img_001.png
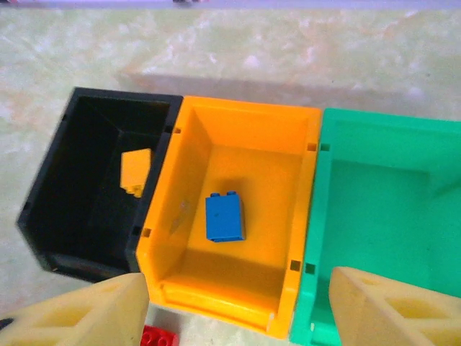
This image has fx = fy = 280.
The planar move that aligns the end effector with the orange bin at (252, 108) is 1.5cm right and 2.3cm up.
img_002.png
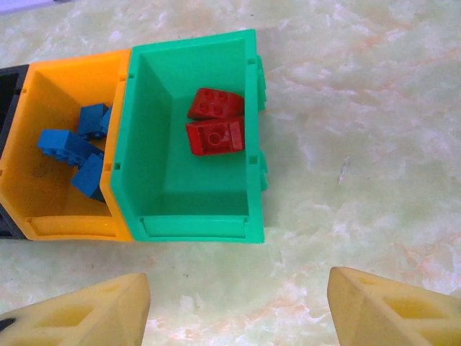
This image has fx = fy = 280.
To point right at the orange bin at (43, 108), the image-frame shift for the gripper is up.
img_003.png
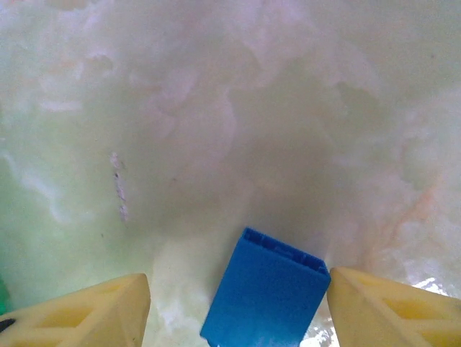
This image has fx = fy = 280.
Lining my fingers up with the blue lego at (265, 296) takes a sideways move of 0.9cm right.
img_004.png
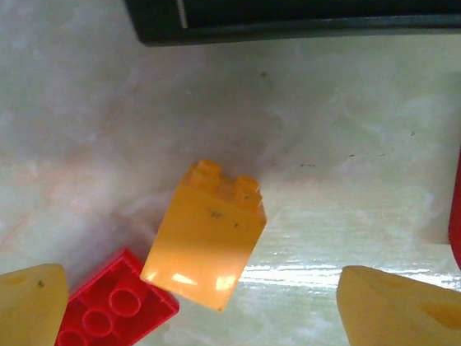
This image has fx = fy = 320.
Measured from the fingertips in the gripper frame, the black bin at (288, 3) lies 2.3cm right, 6.7cm up and 2.9cm forward.
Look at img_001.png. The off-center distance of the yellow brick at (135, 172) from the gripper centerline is 10.1cm left.
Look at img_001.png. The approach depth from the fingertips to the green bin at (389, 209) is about 15.4cm.
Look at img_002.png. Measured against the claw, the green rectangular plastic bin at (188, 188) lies left.
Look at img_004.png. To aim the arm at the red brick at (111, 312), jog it 3.6cm left and 4.6cm down.
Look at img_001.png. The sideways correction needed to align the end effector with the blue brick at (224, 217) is 0.9cm left.
